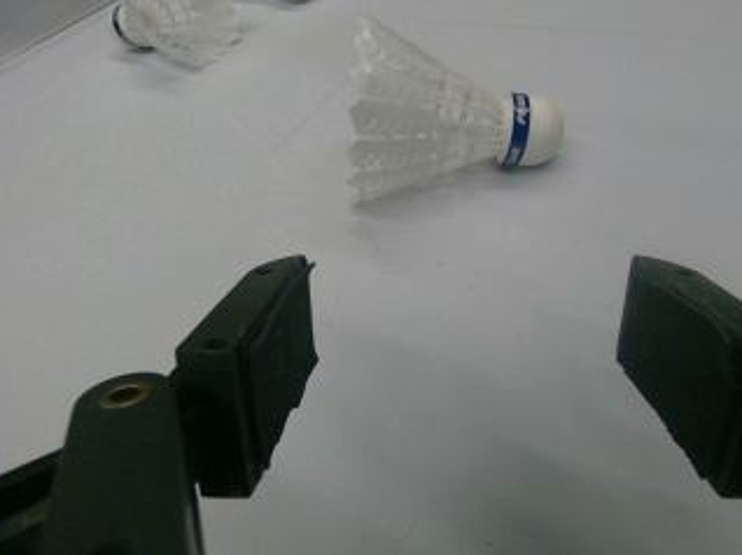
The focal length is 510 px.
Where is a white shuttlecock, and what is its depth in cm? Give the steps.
Position in the image: (178, 26)
Opposite edges: (115, 32), (236, 32)
Size in pixels = 236 - 115 = 121 px
Actual size: about 7.1 cm
Depth = focal length * actual size / size in pixels = 510 * 7.1 / 121 = 29.9 cm
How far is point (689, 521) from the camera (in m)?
0.112
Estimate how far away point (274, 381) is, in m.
0.078
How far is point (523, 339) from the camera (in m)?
0.148
